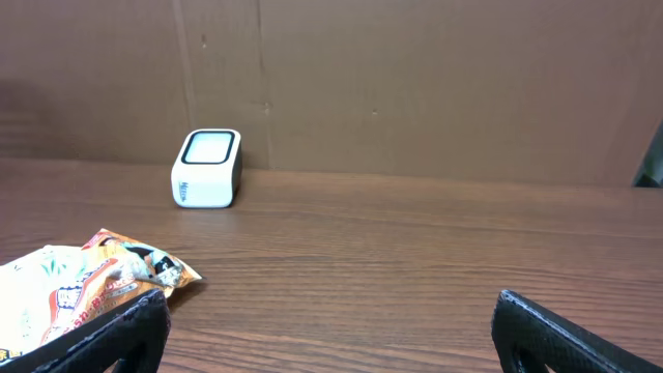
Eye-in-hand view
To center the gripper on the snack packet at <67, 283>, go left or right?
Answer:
left
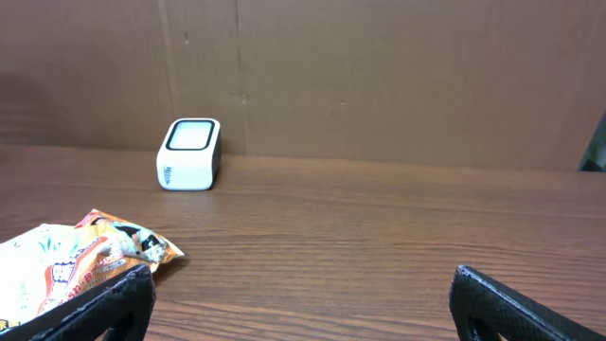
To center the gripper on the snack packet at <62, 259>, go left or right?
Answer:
left
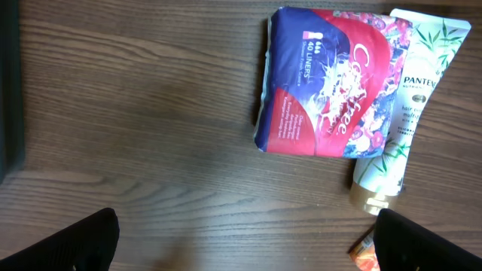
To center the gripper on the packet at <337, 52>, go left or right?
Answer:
right
